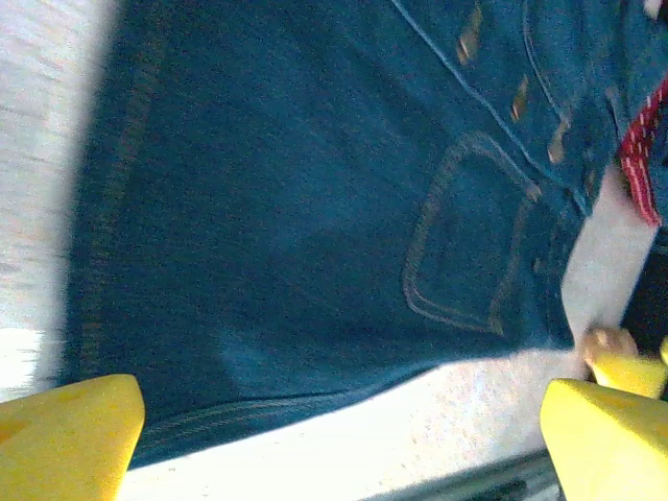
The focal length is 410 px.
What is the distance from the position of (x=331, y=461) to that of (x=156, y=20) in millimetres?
267

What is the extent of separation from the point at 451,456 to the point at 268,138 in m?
0.356

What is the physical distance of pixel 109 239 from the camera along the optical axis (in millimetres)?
149

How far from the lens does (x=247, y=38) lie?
158mm

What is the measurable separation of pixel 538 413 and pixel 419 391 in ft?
0.952

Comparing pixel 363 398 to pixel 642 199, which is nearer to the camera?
pixel 363 398

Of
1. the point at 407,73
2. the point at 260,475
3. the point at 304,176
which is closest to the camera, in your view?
the point at 304,176

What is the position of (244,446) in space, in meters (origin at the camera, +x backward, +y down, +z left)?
(-0.222, 0.108, 0.049)

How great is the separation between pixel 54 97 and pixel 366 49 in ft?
0.430

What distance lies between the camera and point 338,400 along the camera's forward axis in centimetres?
23.9

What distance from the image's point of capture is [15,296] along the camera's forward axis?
0.139m

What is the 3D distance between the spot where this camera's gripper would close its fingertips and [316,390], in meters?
0.136

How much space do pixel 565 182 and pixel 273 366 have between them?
311 mm

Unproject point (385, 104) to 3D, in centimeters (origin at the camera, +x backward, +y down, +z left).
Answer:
(-20.9, -7.5, -2.7)

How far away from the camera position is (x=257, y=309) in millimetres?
193

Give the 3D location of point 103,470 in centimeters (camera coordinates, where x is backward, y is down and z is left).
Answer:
(-8.1, 4.5, 4.7)

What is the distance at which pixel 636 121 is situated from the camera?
0.397m

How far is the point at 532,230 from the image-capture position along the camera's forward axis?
349 millimetres

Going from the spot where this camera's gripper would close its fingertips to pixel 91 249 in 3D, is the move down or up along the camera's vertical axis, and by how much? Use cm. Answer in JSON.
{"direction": "up", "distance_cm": 3.4}

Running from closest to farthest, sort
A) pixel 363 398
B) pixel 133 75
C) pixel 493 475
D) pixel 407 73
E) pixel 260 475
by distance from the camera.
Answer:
pixel 133 75
pixel 407 73
pixel 260 475
pixel 363 398
pixel 493 475

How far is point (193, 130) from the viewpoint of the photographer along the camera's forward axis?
0.155 metres

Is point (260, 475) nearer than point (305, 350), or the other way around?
point (305, 350)

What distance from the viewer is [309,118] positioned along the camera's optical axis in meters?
0.184

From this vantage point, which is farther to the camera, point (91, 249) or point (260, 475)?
point (260, 475)

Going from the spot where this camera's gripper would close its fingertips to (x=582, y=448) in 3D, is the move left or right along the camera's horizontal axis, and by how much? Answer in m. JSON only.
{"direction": "right", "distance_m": 0.047}

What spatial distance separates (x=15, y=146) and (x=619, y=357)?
0.457 m

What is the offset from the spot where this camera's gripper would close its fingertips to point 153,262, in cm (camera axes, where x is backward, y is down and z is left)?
(-6.7, -2.9, 7.2)
